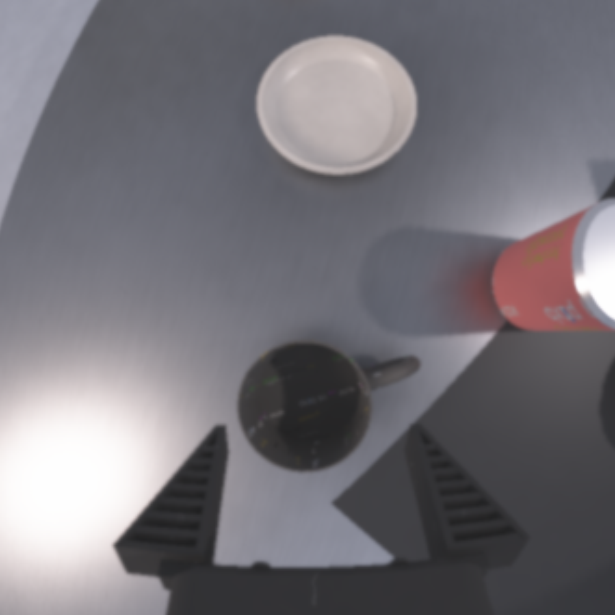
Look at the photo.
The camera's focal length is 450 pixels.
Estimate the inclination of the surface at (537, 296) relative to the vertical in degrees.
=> 0°
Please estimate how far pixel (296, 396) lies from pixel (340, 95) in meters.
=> 0.22 m
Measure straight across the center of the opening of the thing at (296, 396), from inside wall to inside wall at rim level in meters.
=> 0.07 m
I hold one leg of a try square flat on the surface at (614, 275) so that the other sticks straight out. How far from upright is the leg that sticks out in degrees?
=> 0°
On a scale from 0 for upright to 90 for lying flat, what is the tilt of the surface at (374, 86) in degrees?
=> 89°
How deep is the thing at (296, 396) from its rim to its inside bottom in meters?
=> 0.06 m
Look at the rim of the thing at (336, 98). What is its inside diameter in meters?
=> 0.11 m
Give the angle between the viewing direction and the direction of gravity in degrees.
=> 4°
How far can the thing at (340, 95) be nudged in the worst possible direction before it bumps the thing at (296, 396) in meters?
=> 0.11 m
